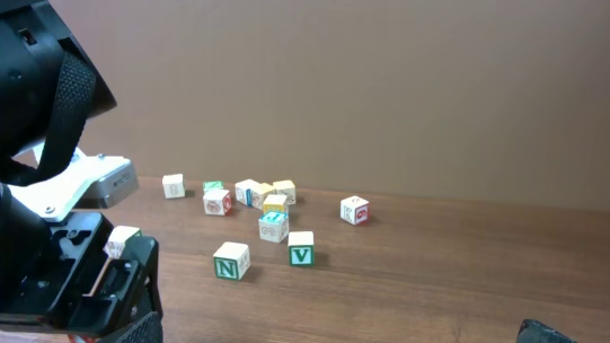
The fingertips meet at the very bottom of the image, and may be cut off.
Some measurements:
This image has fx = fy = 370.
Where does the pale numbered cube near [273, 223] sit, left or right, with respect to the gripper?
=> left
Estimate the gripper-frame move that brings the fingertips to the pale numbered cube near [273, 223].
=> left by 3.5 in / down by 6.0 in / forward by 13.8 in
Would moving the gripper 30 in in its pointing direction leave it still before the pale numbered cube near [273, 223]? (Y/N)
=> N
